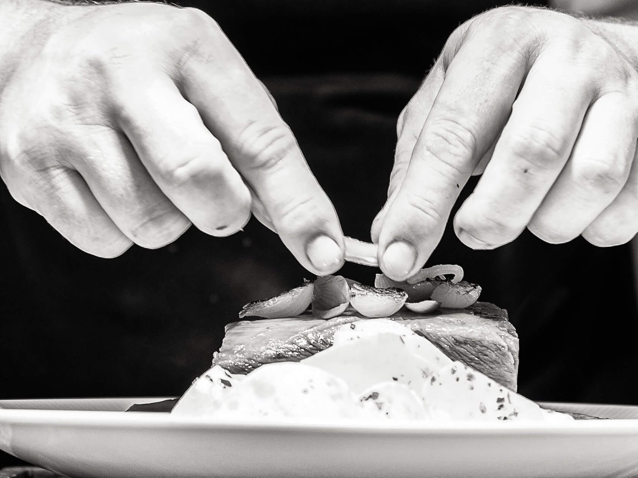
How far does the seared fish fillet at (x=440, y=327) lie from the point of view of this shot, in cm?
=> That's 54.9 cm.
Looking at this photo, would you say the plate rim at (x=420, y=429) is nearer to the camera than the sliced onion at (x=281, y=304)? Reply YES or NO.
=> YES
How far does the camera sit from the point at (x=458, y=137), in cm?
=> It's 52.4 cm away.
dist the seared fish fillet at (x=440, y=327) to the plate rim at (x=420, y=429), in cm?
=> Best guess: 13.6 cm.
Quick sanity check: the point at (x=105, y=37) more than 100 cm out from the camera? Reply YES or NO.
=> NO
